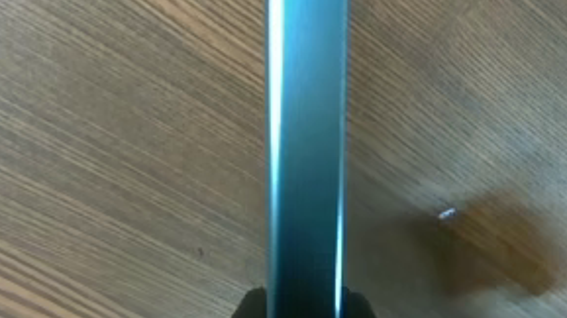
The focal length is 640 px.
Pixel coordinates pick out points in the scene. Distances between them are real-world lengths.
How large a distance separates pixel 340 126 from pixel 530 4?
0.25 metres

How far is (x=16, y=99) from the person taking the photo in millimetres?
260

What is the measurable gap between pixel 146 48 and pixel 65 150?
0.06 m

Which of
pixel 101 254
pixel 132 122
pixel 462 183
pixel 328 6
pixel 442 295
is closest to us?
pixel 328 6

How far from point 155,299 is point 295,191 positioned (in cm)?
25.8

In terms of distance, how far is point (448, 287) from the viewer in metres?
0.34

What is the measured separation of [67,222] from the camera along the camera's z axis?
286 mm

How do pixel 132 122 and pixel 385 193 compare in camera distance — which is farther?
pixel 385 193

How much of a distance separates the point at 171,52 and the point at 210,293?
0.12 metres

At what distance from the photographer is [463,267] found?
1.109 feet

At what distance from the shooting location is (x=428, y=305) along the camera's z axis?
0.34 meters

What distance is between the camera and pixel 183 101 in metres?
0.27

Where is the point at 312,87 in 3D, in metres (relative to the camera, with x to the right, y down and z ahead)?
(0.003, -0.007, 0.064)

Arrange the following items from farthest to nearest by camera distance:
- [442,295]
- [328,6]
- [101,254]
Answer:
[442,295]
[101,254]
[328,6]

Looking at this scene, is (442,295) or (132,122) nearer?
(132,122)

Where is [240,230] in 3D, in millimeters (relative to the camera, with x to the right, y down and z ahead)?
(-20, 33, 304)

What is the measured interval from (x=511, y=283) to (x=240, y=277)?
14.9cm

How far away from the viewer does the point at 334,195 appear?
6.8 cm

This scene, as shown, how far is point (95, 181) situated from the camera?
28.0 cm

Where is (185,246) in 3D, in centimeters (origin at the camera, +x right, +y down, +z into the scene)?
(-4.5, 4.0, 30.2)

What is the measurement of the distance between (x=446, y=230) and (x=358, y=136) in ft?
0.24

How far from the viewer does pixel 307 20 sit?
0.06 m

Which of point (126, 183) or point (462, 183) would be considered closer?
point (126, 183)
